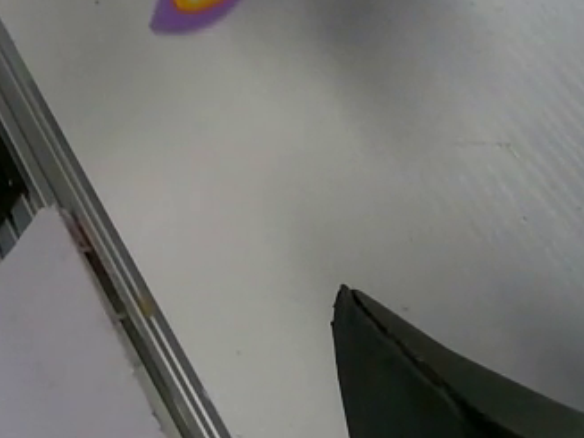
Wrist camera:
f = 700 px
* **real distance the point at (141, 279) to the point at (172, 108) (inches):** 4.1
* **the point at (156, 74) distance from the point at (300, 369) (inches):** 6.8
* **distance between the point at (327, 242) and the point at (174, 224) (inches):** 3.9
